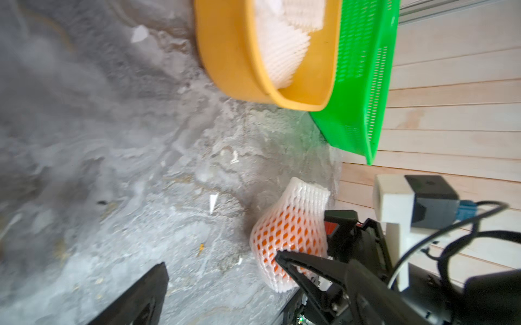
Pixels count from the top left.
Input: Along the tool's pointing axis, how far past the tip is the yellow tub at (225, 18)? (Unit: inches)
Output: 2.8 in
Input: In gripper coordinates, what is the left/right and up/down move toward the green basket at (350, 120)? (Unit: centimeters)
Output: right: 14.1 cm and up: 2.2 cm
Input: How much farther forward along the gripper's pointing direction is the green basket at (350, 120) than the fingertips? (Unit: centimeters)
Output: 21.1 cm
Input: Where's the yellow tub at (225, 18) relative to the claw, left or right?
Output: left
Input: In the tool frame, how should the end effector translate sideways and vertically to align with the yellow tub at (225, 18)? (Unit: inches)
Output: left: 0.7 in and up: 4.4 in
